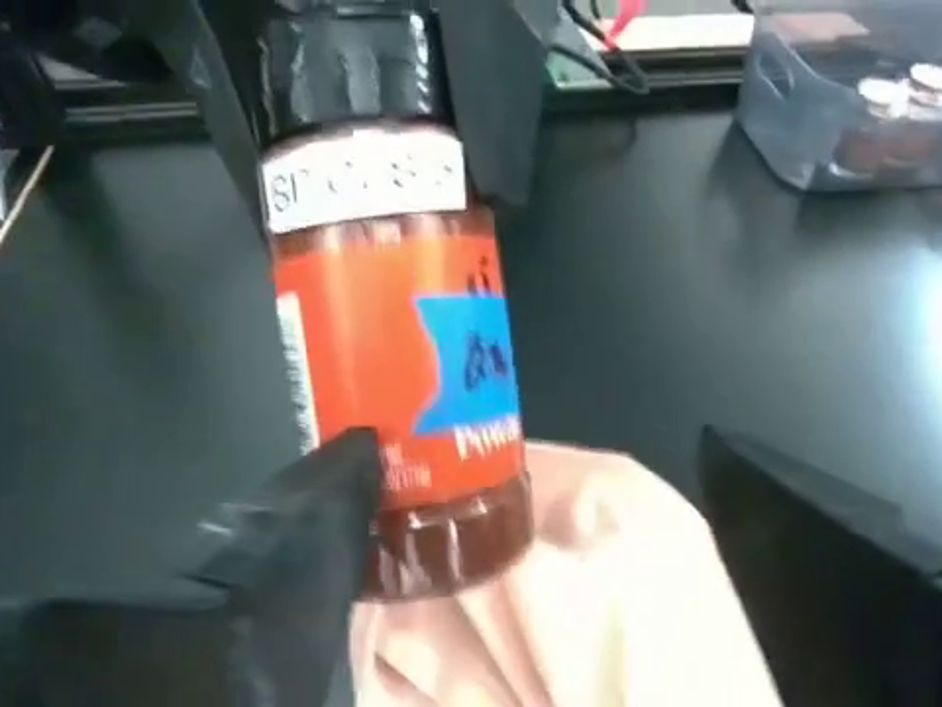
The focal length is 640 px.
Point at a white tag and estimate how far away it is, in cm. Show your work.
Pixel: (373, 173)
Edge pixels: (265, 188), (461, 163)
Apparent size = sqrt((461 - 265)^2 + (188 - 163)^2) = 198 px
Physical size ≈ 3.6 cm
Depth = focal length * physical size / apparent size = 640 * 3.6 / 198 = 11.6 cm
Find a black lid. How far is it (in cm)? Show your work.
Pixel: (352, 50)
Edge pixels: (266, 71), (440, 51)
Apparent size = sqrt((440 - 266)^2 + (71 - 51)^2) = 175 px
Physical size ≈ 3.2 cm
Depth = focal length * physical size / apparent size = 640 * 3.2 / 175 = 11.7 cm
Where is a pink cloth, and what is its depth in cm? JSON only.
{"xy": [605, 625], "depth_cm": 21.8}
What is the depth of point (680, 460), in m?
0.303
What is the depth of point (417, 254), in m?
0.110
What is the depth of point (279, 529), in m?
0.069
